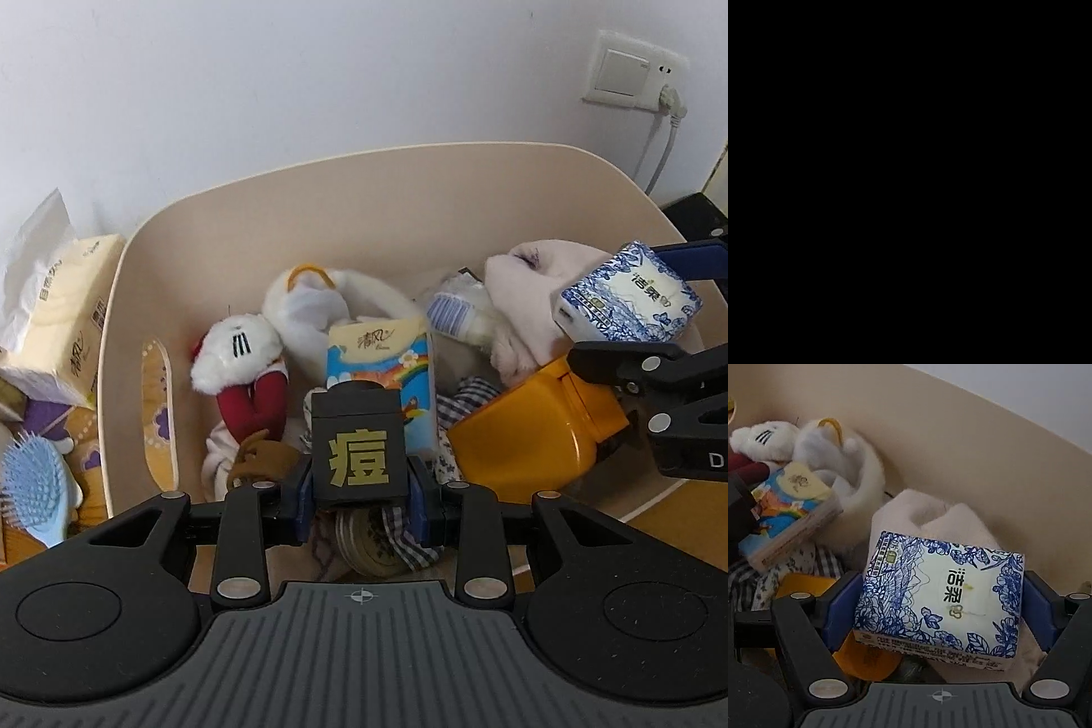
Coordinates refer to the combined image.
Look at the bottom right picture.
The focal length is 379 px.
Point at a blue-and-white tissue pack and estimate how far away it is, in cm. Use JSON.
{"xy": [941, 600], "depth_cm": 12.5}
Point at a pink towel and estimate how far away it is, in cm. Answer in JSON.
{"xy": [939, 514], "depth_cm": 20.4}
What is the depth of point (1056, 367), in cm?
34.2
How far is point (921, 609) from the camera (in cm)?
12.3
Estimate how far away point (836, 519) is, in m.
0.243
